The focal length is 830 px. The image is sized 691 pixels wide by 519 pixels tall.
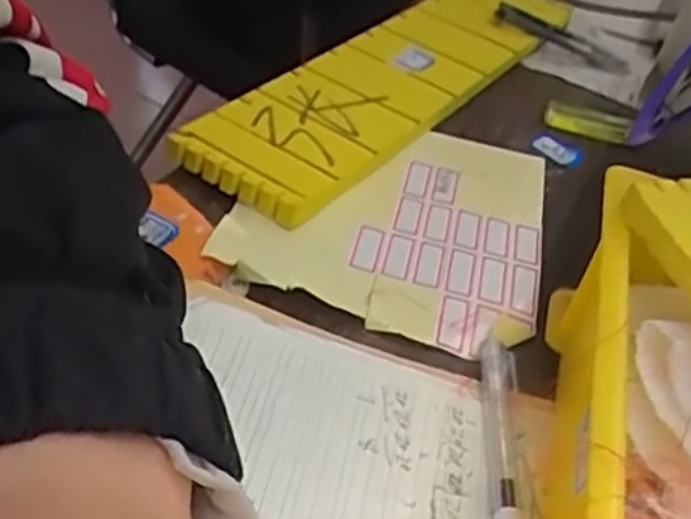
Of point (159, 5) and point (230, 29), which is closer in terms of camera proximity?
point (230, 29)

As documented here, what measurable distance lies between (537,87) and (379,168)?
0.658 ft

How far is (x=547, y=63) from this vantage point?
59.4cm

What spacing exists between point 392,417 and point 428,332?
0.054m

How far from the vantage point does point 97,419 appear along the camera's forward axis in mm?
160

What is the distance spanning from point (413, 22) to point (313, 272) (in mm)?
260

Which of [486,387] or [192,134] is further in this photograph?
[192,134]

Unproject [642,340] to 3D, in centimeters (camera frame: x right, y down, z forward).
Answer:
(10.7, 2.9, 30.0)

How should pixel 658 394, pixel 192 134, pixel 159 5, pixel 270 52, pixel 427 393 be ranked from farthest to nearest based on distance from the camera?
pixel 159 5 → pixel 270 52 → pixel 192 134 → pixel 427 393 → pixel 658 394

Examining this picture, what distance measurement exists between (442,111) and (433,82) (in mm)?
41

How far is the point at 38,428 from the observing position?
15.3 centimetres

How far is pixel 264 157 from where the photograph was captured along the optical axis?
40.8cm

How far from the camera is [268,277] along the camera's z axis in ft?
1.162

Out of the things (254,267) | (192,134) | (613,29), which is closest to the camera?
(254,267)

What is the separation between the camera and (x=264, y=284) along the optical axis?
1.156 feet

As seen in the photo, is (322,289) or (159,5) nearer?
(322,289)

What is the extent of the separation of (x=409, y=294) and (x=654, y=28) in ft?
1.213

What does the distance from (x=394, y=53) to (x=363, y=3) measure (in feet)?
0.806

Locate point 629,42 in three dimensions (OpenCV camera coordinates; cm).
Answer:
(21.6, -16.5, 63.9)

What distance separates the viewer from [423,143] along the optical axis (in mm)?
467

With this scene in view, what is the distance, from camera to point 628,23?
2.074 feet

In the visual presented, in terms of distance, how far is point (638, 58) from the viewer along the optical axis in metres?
0.615

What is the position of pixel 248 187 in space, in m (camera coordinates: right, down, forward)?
(-0.046, -0.034, 0.392)
